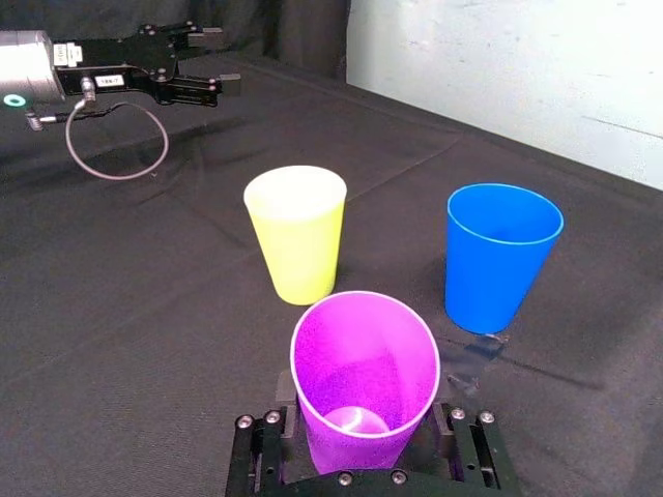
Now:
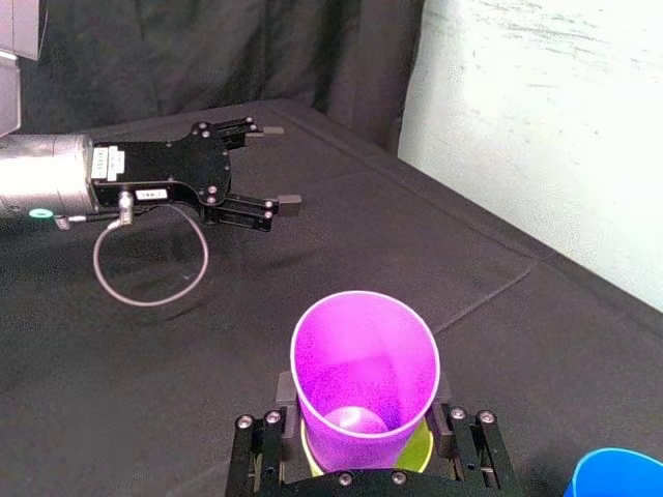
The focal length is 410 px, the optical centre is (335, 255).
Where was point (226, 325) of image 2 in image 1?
[191, 201]
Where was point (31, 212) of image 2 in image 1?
[5, 99]
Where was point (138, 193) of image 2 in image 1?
[97, 79]
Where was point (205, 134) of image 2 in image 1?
[151, 32]
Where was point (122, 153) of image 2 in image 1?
[79, 48]
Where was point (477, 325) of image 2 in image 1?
[408, 180]
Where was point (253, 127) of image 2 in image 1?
[193, 28]
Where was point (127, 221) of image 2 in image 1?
[92, 99]
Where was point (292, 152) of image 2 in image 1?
[244, 87]
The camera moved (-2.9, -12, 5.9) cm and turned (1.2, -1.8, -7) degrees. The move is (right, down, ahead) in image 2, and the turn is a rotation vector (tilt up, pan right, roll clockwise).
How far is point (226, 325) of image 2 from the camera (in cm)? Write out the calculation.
Match in image 1: (191, 201)
Lens distortion: small
Without the rotation = (191, 201) rotated by (-1.2, 1.8, 7) degrees = (213, 194)
Disparity in y = 194 - 325 = -131 px
Pixels from centre = 194 - 255 = -61 px
Depth = (focal length × move down - pixels from centre × move ahead) / disparity = (410 × (-12) - (-61) × 5.9) / (-131) = (-4920 - (-359.9)) / (-131) = -4560.1 / (-131) = 34.8 cm
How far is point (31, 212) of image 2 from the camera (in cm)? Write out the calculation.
Match in image 1: (5, 99)
Lens distortion: small
Without the rotation = (5, 99) rotated by (-1.2, 1.8, 7) degrees = (48, 75)
Disparity in y = 75 - 212 = -137 px
Pixels from centre = 75 - 255 = -180 px
Depth = (focal length × move down - pixels from centre × move ahead) / disparity = (410 × (-12) - (-180) × 5.9) / (-137) = (-4920 - (-1062)) / (-137) = -3858 / (-137) = 28.2 cm
